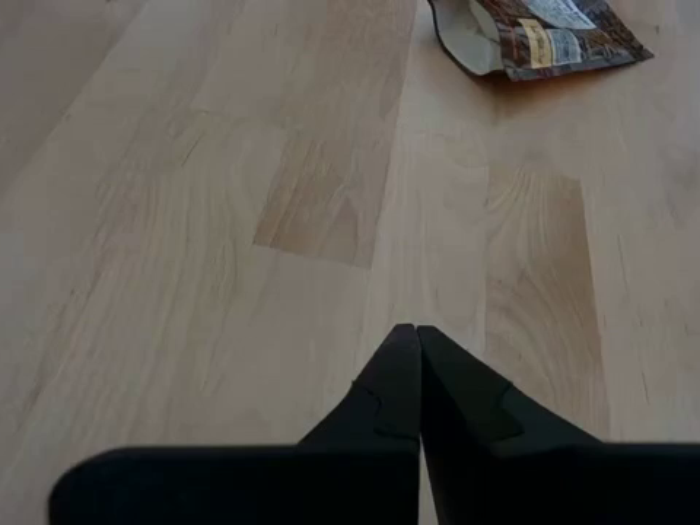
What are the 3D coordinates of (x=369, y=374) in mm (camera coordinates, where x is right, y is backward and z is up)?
(3, -79, -19)

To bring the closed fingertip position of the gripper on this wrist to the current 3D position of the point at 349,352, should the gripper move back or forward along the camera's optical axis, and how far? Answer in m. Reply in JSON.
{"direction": "forward", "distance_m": 0.045}

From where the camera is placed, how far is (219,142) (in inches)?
7.59

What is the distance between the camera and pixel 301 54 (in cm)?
22.7

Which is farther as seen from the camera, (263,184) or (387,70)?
(387,70)

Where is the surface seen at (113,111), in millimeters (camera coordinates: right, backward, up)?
(-95, -194, 61)

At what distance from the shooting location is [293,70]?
0.723 feet

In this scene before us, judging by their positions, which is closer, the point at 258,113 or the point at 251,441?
the point at 251,441

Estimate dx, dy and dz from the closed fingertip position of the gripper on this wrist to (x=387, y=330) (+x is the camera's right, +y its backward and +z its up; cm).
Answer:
(-0.4, -5.0, -0.3)

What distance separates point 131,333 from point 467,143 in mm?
154

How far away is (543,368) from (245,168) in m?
0.133

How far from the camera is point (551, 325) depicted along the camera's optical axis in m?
0.166

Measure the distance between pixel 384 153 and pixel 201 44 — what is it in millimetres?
102

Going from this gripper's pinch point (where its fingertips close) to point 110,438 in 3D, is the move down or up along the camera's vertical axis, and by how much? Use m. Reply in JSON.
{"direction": "down", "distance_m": 0.028}

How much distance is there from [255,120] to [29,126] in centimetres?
8.4

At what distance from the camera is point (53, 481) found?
0.126m

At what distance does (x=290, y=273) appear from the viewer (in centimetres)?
16.6

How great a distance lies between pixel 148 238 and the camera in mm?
167

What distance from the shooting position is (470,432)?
0.209ft

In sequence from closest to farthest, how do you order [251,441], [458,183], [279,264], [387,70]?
[251,441] < [279,264] < [458,183] < [387,70]

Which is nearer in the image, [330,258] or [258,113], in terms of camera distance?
[330,258]

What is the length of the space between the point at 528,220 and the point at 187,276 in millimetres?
133

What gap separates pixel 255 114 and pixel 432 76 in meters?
0.090

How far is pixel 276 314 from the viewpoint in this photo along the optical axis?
15.7 centimetres

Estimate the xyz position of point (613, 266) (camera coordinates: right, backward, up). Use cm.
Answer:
(10.6, -18.3, -0.1)

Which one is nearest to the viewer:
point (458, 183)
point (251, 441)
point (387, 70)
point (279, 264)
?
point (251, 441)

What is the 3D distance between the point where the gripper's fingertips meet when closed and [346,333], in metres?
0.051
